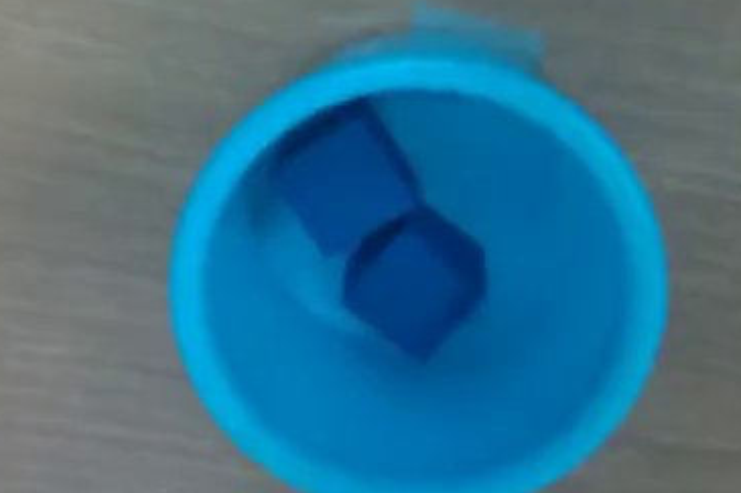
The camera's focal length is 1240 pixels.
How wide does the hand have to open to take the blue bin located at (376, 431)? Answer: Approx. 10 centimeters.
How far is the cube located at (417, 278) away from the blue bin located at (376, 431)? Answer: Approx. 4 centimeters.
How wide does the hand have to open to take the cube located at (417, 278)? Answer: Approx. 3 centimeters.
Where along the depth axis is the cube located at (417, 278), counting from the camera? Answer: Approx. 29 centimeters.
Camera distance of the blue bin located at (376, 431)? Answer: Approx. 28 centimeters.
